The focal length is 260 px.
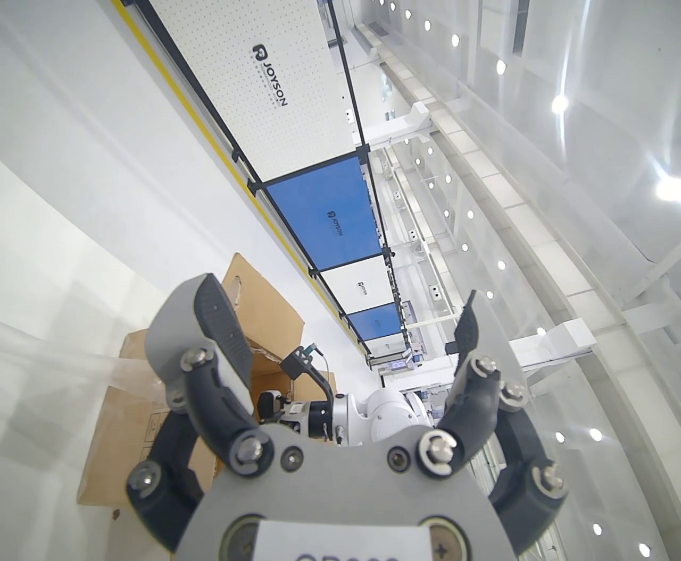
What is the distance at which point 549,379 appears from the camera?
5397 mm

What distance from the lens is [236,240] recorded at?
193.2cm

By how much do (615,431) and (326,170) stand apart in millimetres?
6304

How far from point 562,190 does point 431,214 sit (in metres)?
3.186

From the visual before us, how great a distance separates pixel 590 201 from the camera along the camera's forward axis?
425.8cm

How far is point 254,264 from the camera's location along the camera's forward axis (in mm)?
2102

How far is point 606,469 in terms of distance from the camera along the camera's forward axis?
404.3cm

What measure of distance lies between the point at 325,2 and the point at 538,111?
5.009 meters

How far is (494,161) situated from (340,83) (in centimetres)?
581.2

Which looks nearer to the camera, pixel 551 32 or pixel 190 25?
pixel 190 25

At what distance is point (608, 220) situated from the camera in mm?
4061

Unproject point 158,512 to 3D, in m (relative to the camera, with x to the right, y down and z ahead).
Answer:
(-0.049, 0.060, 0.061)

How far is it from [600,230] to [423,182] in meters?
4.507

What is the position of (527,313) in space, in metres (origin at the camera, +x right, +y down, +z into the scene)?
(4.096, 0.743, 5.674)

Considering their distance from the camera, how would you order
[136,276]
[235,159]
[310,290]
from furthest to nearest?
[310,290], [235,159], [136,276]

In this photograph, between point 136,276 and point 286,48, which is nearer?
point 136,276

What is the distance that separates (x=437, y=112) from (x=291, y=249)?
6245 mm

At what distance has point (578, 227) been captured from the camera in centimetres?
469.6

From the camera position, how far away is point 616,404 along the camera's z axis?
13.273 feet

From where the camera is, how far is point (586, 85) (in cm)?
344.9

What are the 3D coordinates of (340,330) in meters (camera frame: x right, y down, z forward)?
(-0.105, 0.830, 4.273)

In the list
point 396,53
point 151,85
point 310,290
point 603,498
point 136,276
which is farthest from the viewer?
point 396,53

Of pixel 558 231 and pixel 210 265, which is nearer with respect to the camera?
pixel 210 265
